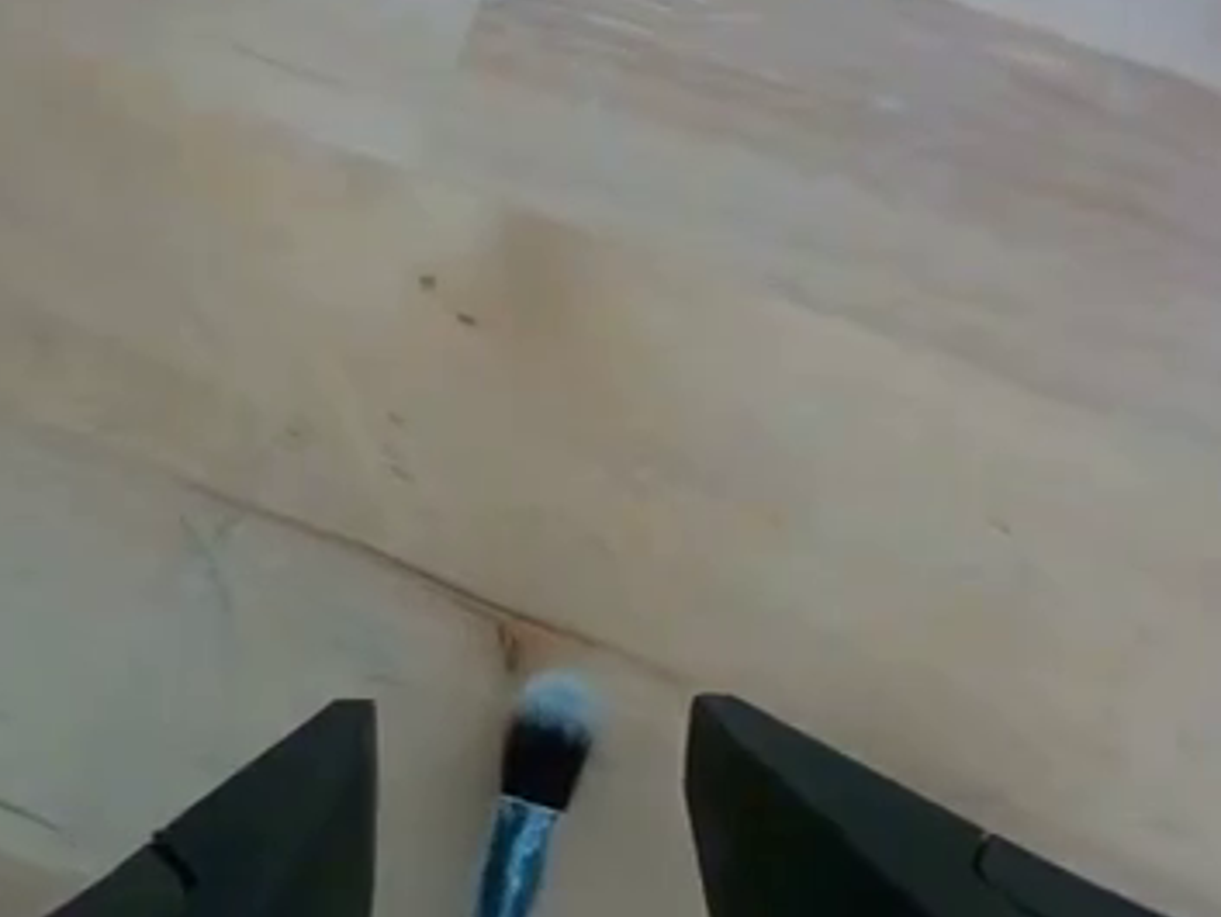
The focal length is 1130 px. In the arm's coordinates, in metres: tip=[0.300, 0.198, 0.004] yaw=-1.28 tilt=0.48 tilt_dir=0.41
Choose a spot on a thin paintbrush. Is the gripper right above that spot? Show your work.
Thin paintbrush: at (510, 877)
Going straight down, the gripper lands at: (554, 743)
Error right in the picture ≈ -0.005 m
Error up in the picture ≈ -0.014 m
Picture right, in the arm's axes = (cos(yaw), sin(yaw)) = (cos(-1.28), sin(-1.28)) = (0.287, -0.958)
Picture up, in the arm's axes = (-sin(yaw), cos(yaw)) = (0.958, 0.287)
Move = error right * picture right + error up * picture up = -0.005 * (0.287, -0.958) + (-0.014) * (0.958, 0.287) = (-0.015, 0.001) m
Target = tip + move = (0.300, 0.198) + (-0.015, 0.001) = (0.285, 0.199) m
Distance to move = sqrt((-0.015)^2 + 0.001^2) = 0.015 m
Lined up (within 0.02 m)? 0.015 < 0.02, so yes
